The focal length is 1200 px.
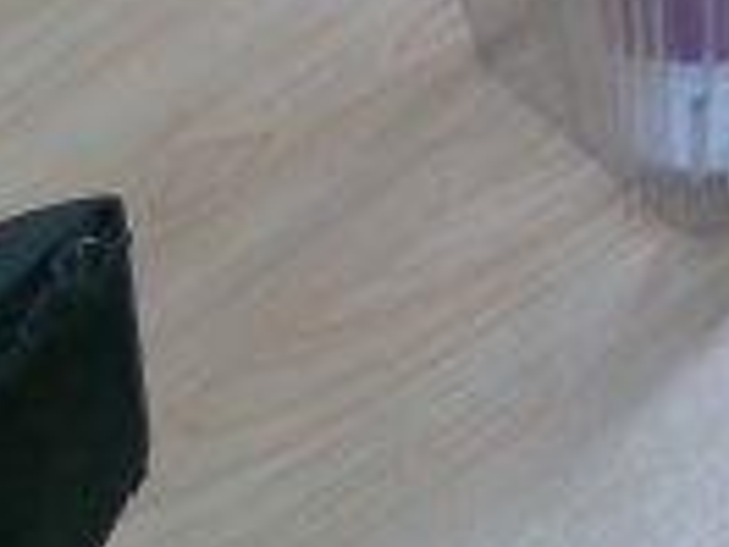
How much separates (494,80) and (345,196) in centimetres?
4.6

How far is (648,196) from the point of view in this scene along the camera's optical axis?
25.6 cm

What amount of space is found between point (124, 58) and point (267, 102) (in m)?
0.043

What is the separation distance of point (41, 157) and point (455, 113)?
101 mm

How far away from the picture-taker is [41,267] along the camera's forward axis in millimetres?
84

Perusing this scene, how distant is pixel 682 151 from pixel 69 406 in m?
0.169

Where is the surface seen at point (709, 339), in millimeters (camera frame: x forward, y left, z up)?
(242, -72, -14)

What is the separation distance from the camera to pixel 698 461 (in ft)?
0.757

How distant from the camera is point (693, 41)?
19.8 centimetres

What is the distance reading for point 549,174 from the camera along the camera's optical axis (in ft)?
0.886

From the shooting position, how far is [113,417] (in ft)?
0.307

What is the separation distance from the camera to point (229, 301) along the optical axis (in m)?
0.272

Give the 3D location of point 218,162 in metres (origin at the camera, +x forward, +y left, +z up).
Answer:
(0.292, 0.033, 0.027)

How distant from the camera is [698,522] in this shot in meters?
0.226

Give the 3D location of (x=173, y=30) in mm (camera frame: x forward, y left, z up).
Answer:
(316, 48, 63)

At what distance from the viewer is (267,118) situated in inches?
11.64
